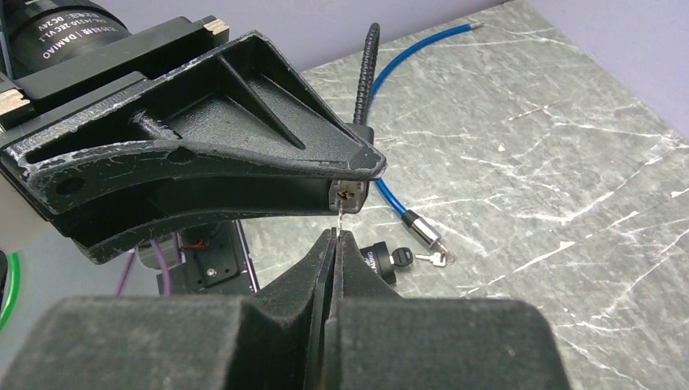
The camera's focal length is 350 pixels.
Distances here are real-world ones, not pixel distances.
Pixel (495, 153) lies at a distance from pixel (144, 185) of about 53.6 centimeters.
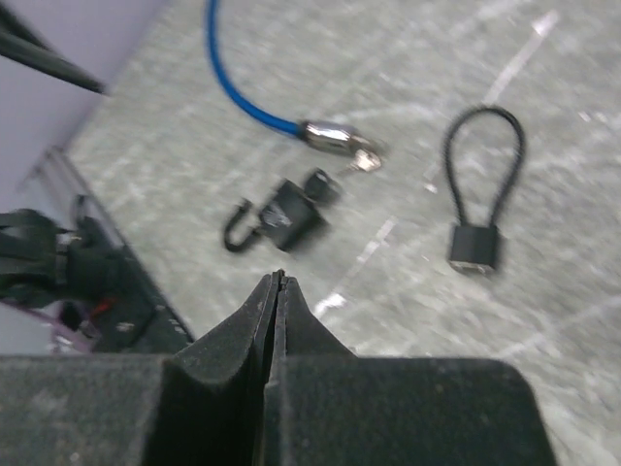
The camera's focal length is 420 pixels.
Pixel (174, 195) lies at a distance from pixel (590, 202) of about 41.7 centimeters.
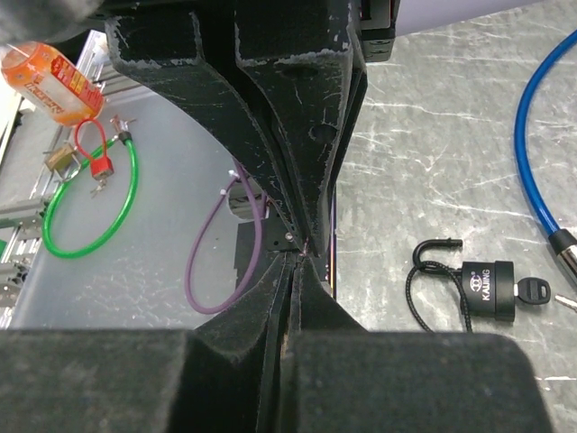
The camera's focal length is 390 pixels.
Pixel (107, 170) lies at a distance from pixel (13, 303) of about 25.1 centimeters.
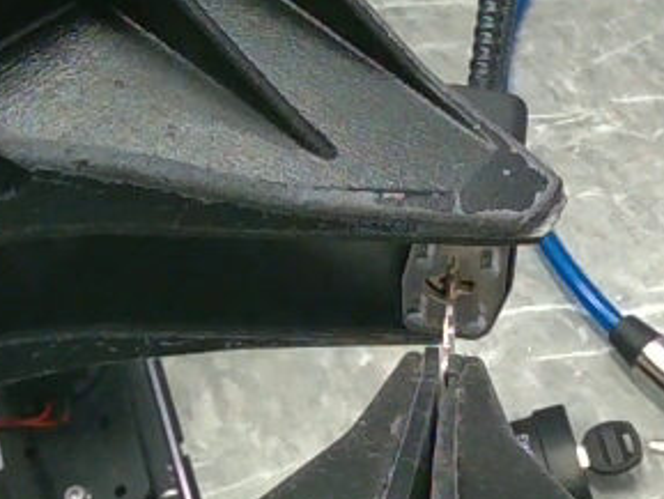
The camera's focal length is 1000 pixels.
Pixel (472, 8) lies at a distance from pixel (610, 274) of about 21.8 centimeters.
